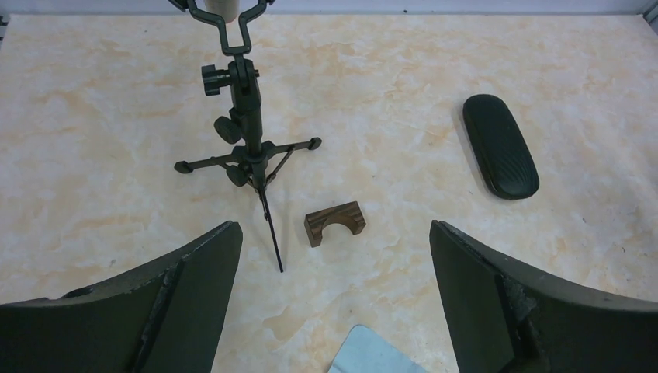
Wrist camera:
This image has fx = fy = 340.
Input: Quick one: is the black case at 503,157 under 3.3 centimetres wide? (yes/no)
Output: no
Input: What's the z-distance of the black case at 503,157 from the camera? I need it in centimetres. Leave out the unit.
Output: 42.5
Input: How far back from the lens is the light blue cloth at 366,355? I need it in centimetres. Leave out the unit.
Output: 33.2
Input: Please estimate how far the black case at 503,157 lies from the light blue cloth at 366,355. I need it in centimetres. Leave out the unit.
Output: 29.1
